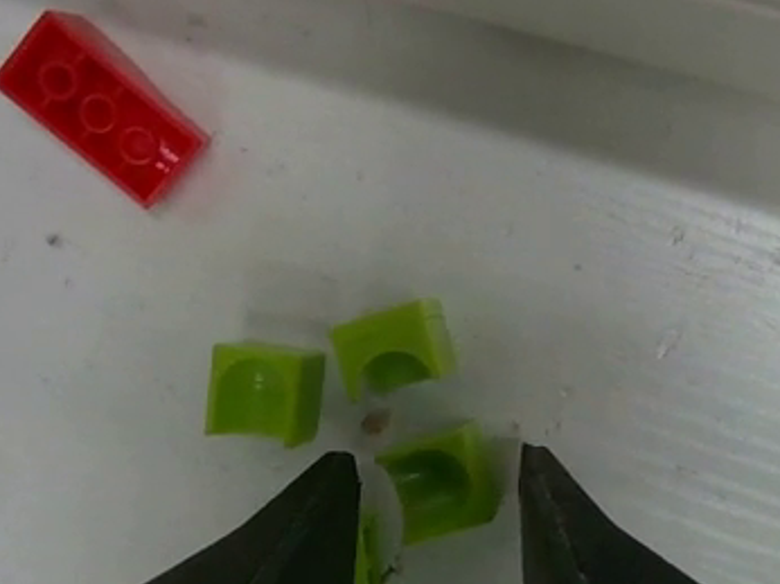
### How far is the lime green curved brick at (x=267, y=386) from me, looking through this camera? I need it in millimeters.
Its depth is about 150 mm.

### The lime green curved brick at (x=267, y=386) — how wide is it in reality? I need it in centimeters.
1.9 cm wide.

